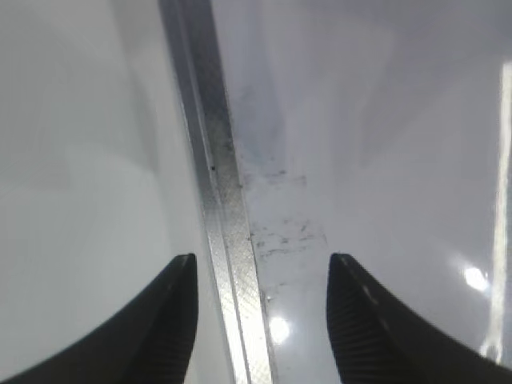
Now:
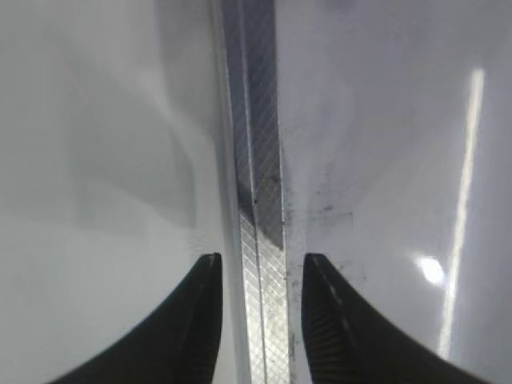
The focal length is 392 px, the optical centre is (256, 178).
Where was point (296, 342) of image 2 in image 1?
[267, 300]
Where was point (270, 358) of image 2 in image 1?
[244, 315]
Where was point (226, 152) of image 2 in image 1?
[189, 127]
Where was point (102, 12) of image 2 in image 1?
[73, 14]
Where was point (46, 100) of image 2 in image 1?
[33, 89]
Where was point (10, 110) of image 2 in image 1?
[5, 99]
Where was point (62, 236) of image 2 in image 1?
[54, 204]
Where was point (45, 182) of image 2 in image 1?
[37, 158]
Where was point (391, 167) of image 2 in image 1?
[344, 135]
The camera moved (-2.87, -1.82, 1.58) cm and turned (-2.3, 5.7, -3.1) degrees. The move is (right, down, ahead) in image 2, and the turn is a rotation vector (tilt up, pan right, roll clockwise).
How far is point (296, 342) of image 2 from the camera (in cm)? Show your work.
Same point in image 1: (267, 300)
Lens distortion: small
With the camera's turn undone = (267, 300) rotated by (2.3, -5.7, 3.1) degrees = (222, 283)
Shift in x = 222 − 296 = -74 px
Pixels from centre = 222 − 256 = -34 px
Depth = (focal length × move right − pixels from centre × move ahead) ÷ shift = (392 × (-2.87) − (-34) × 1.58) ÷ (-74) = (-1125.04 − (-53.72)) ÷ (-74) = -1071.32 ÷ (-74) = 14.5 cm
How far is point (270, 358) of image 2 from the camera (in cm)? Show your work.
Same point in image 1: (244, 315)
Lens distortion: small
With the camera's turn undone = (244, 315) rotated by (2.3, -5.7, 3.1) degrees = (198, 297)
Shift in x = 198 − 270 = -72 px
Pixels from centre = 198 − 256 = -58 px
Depth = (focal length × move right − pixels from centre × move ahead) ÷ shift = (392 × (-2.87) − (-58) × 1.58) ÷ (-72) = (-1125.04 − (-91.64)) ÷ (-72) = -1033.4 ÷ (-72) = 14.4 cm
